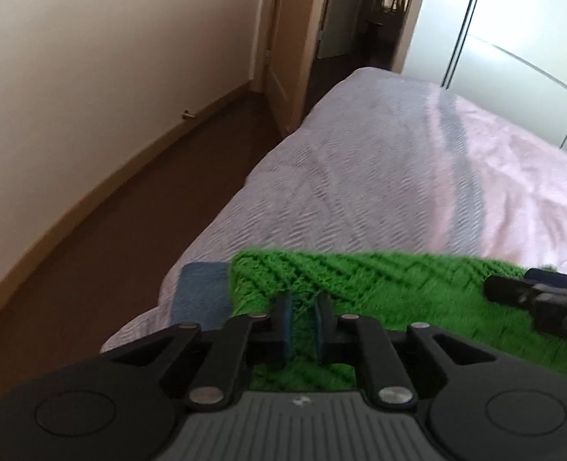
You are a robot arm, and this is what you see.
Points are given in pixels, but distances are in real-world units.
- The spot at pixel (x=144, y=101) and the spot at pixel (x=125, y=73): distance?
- about 0.6 ft
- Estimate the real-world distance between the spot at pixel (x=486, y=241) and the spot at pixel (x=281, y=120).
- about 4.6 ft
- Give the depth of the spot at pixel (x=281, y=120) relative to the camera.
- about 5.3 ft
